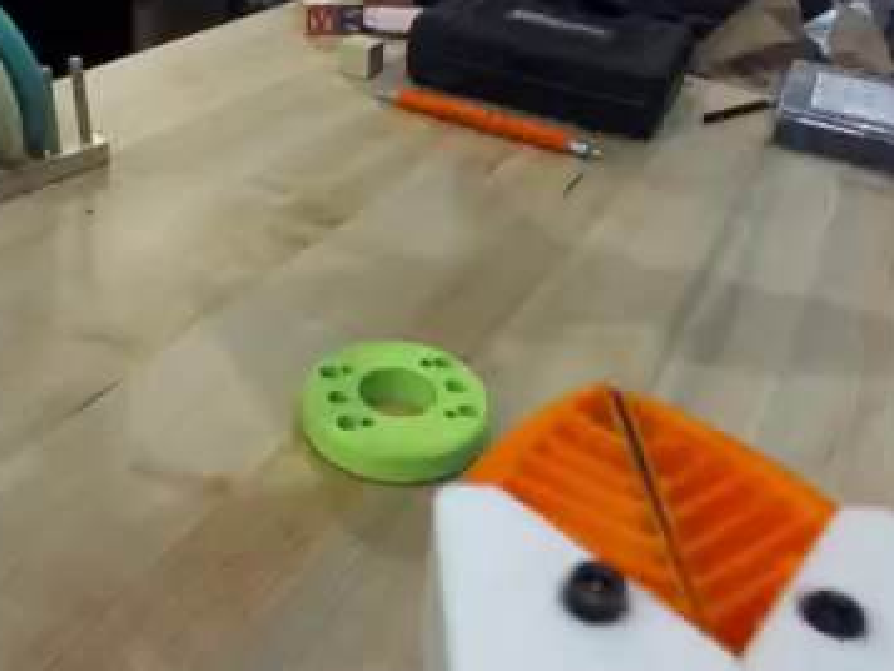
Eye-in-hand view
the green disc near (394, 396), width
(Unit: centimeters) About 8.7 cm across.
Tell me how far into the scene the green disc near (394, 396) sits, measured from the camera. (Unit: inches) 17.7 in from the camera.
